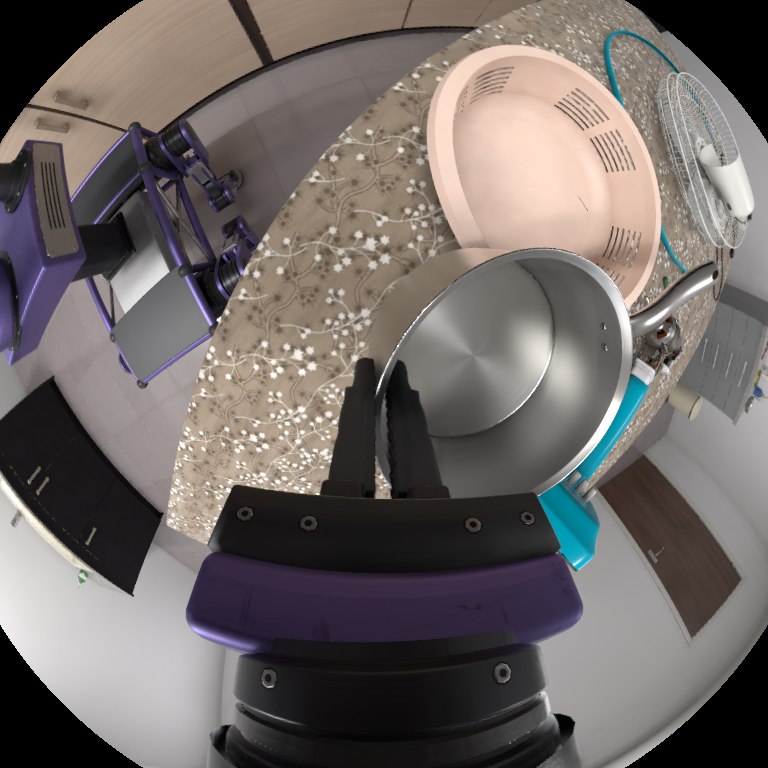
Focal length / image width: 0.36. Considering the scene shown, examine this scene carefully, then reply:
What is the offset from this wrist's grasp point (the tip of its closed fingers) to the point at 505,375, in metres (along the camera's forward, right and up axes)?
(0.057, 0.110, -0.001)

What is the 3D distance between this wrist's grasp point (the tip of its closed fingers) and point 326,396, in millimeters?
205

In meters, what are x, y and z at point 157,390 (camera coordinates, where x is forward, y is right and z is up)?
(1.091, -1.190, -0.034)

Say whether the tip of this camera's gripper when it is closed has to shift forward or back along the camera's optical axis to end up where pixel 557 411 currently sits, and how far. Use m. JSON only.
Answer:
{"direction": "forward", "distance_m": 0.036}

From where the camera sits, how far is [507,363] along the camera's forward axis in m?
0.219

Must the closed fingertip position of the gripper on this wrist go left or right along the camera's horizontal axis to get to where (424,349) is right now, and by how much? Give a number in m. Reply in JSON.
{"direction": "right", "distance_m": 0.033}

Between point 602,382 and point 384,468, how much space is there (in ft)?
0.556

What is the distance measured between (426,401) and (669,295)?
22.3cm

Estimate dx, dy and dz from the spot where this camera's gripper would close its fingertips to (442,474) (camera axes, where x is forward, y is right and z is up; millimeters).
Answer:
(33, 48, -78)

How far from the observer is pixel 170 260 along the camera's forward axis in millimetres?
440

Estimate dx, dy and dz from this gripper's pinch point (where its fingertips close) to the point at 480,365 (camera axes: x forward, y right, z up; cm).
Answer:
(4.9, 8.3, 0.7)

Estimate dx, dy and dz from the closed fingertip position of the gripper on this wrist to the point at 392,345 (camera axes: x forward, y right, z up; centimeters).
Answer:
(-4.3, 0.6, 1.0)

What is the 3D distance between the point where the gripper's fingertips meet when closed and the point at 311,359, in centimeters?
18.6

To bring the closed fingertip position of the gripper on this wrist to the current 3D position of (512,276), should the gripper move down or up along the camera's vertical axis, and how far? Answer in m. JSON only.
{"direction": "up", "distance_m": 0.075}

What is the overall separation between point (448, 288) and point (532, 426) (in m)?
0.182

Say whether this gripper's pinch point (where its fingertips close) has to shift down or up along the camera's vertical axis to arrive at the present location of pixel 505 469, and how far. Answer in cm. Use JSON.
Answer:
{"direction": "down", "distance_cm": 8.0}

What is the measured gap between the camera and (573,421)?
18.5cm

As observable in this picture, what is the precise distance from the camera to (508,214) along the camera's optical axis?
0.265 m

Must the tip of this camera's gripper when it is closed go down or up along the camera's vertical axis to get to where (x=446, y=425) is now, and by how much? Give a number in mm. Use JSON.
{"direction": "down", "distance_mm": 46}

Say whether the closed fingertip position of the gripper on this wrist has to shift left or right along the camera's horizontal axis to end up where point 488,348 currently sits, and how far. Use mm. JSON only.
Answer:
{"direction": "right", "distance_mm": 88}
